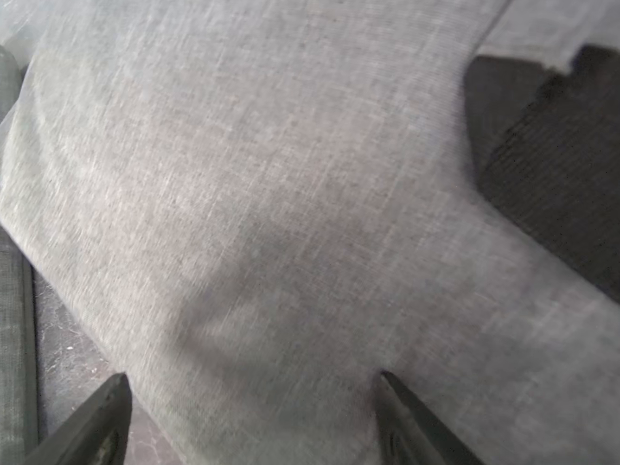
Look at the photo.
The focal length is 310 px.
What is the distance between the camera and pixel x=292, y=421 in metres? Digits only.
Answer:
0.106
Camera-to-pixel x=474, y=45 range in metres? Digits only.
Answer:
0.098
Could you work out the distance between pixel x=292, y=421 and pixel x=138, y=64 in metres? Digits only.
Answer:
0.155
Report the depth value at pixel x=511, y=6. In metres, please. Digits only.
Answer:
0.095
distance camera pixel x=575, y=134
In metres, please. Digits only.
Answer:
0.084
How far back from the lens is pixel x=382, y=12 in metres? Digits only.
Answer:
0.106
